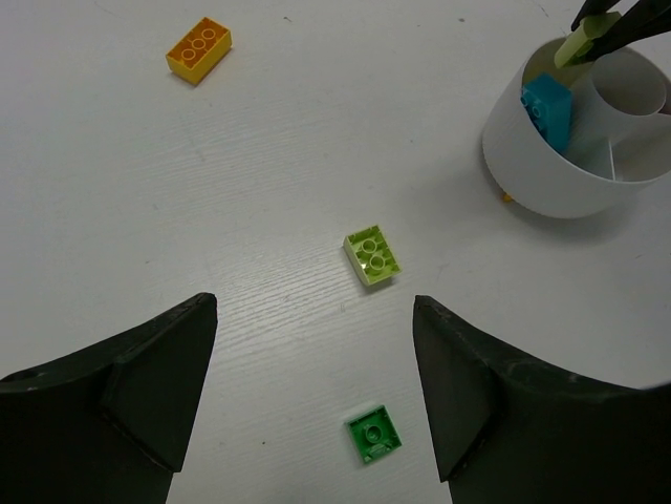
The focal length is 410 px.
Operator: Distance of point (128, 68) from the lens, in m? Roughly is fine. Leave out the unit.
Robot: 0.42
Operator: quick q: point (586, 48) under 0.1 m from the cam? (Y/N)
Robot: N
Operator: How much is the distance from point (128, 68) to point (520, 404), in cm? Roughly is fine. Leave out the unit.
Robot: 47
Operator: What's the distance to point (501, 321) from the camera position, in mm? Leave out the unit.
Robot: 368
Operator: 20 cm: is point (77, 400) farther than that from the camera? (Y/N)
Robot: N
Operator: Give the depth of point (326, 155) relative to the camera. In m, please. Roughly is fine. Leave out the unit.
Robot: 0.41
